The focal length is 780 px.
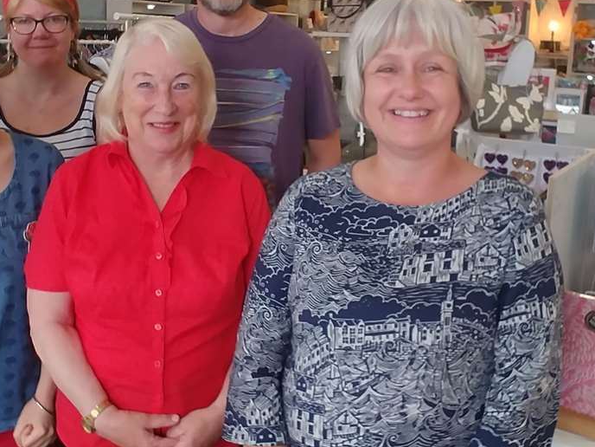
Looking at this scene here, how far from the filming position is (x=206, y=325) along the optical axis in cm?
142

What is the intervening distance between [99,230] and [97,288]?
10 cm

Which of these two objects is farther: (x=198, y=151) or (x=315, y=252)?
(x=198, y=151)

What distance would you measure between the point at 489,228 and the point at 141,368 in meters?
0.68

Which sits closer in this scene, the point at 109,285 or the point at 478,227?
the point at 478,227

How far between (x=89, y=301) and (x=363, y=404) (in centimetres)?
54

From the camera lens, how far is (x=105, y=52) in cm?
353

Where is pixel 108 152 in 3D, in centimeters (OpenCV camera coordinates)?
(-35, -14, 144)

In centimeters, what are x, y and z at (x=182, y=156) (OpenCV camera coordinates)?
(-22, -13, 145)

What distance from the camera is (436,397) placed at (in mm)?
1165

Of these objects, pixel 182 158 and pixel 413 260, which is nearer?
pixel 413 260

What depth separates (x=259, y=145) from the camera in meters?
1.84

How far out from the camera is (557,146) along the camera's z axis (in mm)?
1959

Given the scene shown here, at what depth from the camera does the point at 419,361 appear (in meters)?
1.15

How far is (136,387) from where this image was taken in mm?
1437

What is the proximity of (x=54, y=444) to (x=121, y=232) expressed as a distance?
53 cm

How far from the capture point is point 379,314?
115 cm

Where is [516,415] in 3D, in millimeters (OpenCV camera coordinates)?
(314, 271, 1155)

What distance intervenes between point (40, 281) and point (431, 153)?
747 mm

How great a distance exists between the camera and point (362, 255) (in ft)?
3.82

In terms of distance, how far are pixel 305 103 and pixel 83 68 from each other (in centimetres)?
70
